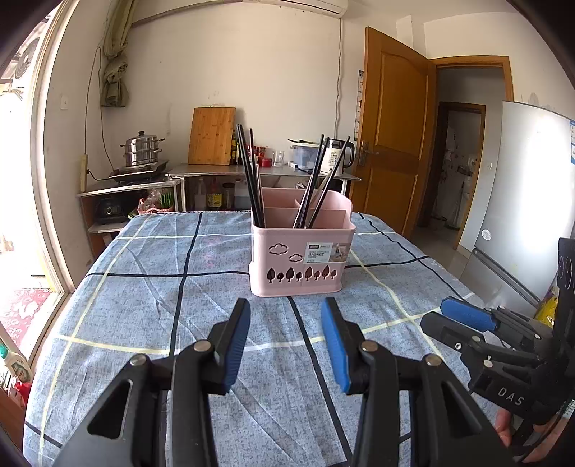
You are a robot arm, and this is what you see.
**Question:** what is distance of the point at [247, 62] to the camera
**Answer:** Approximately 1202 mm

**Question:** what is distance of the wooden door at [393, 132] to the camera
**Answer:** Approximately 1355 mm

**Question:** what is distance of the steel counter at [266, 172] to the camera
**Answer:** Approximately 1273 mm

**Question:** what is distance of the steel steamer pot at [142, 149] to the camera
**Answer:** Approximately 1052 mm

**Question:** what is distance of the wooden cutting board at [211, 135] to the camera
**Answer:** Approximately 1368 mm

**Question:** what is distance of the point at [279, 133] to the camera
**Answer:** Approximately 1525 mm

